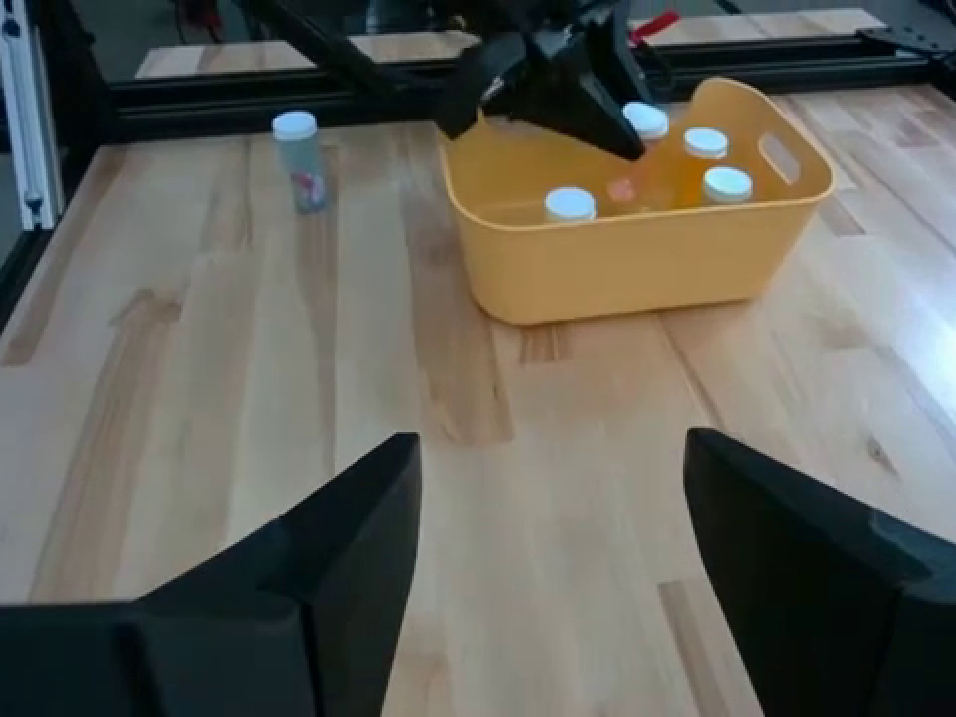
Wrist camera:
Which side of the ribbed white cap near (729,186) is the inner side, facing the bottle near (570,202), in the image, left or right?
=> left
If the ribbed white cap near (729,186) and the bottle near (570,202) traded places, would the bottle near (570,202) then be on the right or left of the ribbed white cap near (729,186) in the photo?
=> right
